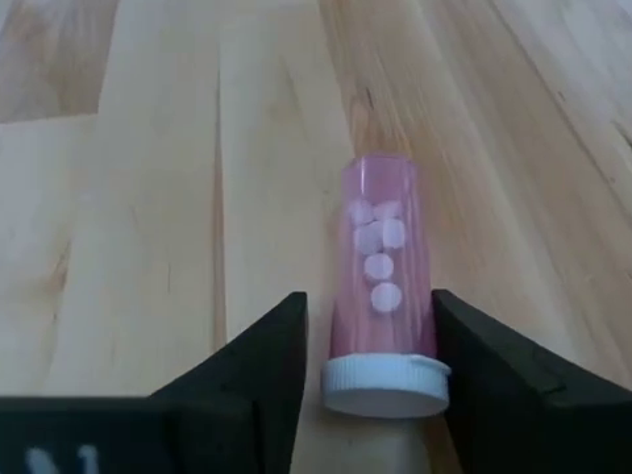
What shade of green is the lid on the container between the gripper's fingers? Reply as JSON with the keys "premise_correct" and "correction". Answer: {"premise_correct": false, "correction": "The lid is white, not green."}
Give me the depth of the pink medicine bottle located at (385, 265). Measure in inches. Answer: 4.1 inches
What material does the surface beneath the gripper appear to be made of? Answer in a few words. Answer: Light-coloured wood
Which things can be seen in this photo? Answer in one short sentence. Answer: A pink see-through bottle with a white cap and pale round pieces inside, a black gripper, and a wooden surface are in view.
